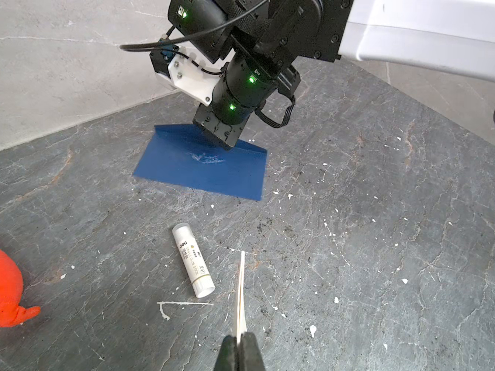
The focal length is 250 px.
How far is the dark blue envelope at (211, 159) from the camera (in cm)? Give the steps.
Actual size ≈ 22.1 cm
Edges: (146, 147), (265, 170)
Size in pixels = √((265 - 146)² + (170 - 147)²) = 121 px
Depth = focal length × actual size / size in pixels = 250 × 22.1 / 121 = 45.7 cm
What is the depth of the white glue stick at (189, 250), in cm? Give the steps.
Actual size ≈ 9.9 cm
Edges: (179, 223), (207, 295)
Size in pixels = √((207 - 179)² + (295 - 223)²) = 77 px
Depth = focal length × actual size / size in pixels = 250 × 9.9 / 77 = 32.1 cm
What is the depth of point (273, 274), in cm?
34.2
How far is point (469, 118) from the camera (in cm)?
62.5
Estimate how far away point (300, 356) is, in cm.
28.9
